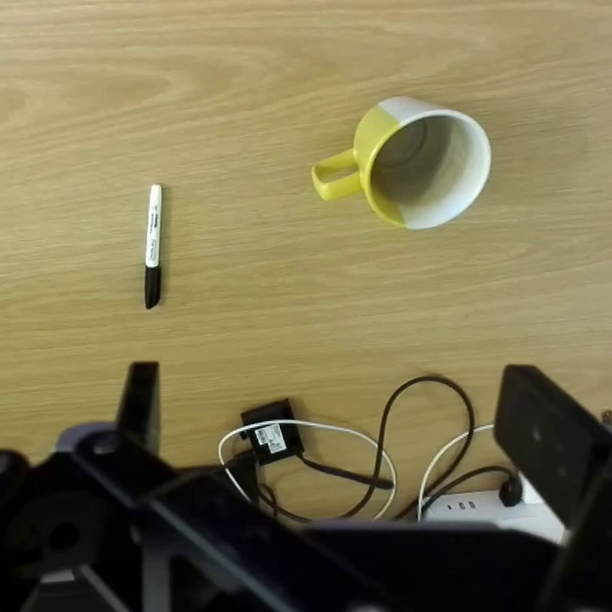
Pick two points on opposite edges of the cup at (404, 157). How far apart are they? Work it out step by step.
True size ≈ 9.5 cm
Endpoints: (383, 219), (425, 102)
Apparent size = √((425 − 383)² + (219 − 102)²) = 124 px
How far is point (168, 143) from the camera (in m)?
0.578
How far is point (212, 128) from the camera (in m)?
0.574
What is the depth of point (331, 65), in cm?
54.8
